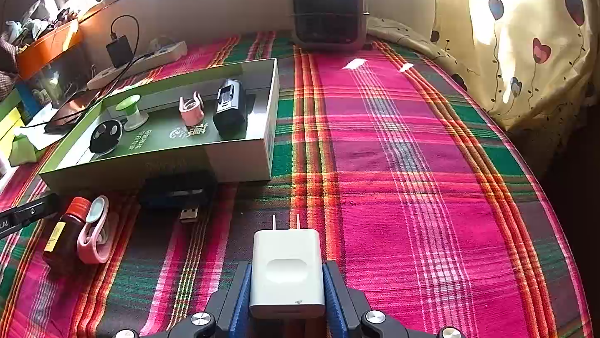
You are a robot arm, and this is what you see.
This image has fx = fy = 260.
In the photo, the plaid cloth at [433, 217] appears, relative to the white charger at [287, 272], more to the right.
To place the pink plastic clip at [94, 241] at the white charger at [287, 272], the robot would have to move it horizontally to the right in the image.
The answer for where the pink plastic clip at [94, 241] is vertically in the image relative to the green box at [210, 149] is down.
Relative to the plaid cloth at [433, 217], the green box at [210, 149] is on the left in the image.
